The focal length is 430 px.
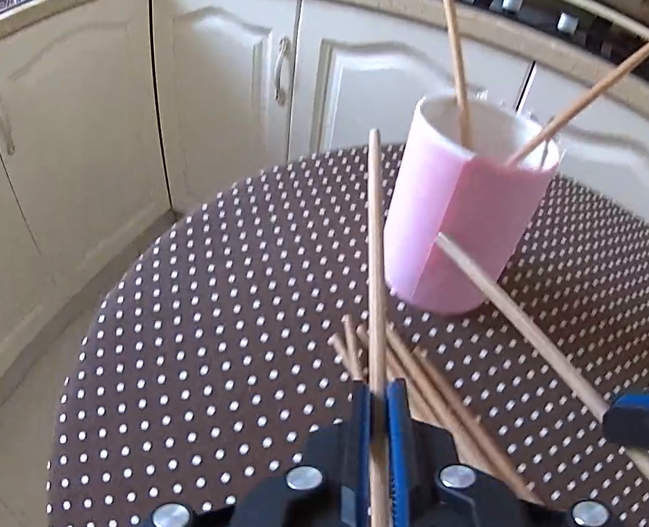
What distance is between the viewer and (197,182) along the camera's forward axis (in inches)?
44.16

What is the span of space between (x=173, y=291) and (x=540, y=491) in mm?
238

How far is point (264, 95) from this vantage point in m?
0.827

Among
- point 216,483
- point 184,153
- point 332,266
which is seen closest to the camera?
point 216,483

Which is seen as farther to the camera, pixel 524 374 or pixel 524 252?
pixel 524 252

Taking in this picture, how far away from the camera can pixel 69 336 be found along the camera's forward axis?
96.7cm

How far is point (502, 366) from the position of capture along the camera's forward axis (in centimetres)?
23.1

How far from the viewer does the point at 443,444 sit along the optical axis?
89 millimetres

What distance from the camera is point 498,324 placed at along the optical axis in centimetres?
25.3

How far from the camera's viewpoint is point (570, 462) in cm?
18.8

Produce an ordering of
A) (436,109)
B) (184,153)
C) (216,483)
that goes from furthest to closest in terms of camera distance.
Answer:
(184,153)
(436,109)
(216,483)

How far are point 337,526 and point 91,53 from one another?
966mm

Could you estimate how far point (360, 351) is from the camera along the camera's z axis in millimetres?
231

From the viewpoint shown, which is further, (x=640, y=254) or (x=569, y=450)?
(x=640, y=254)

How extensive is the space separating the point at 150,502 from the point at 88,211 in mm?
952

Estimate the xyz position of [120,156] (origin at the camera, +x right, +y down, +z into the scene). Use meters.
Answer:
(-0.513, -0.269, 0.957)

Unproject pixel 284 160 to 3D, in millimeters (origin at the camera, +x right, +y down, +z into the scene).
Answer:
(-90, -223, 909)

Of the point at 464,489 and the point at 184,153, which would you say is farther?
the point at 184,153

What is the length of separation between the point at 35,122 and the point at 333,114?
0.611m

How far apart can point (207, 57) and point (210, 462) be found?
86.3 cm

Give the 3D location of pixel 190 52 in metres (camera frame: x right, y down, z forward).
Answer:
(-0.308, -0.469, 0.838)

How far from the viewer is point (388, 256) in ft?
0.850

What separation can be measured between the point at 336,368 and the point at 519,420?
107 millimetres
